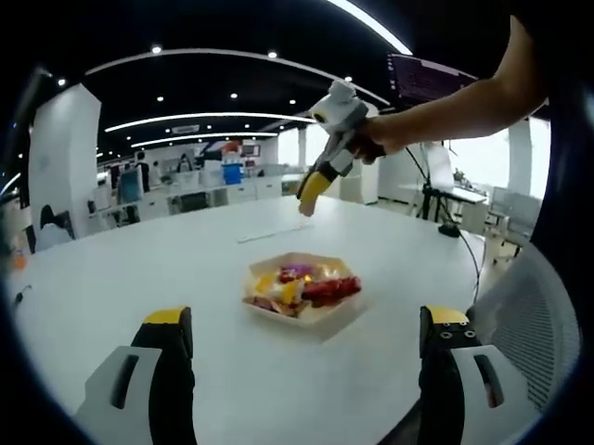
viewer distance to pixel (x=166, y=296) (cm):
30.6
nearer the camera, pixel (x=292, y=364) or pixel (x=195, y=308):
pixel (x=292, y=364)
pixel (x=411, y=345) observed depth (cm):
21.0
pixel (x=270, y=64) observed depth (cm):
246.6
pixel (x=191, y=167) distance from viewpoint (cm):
491.1
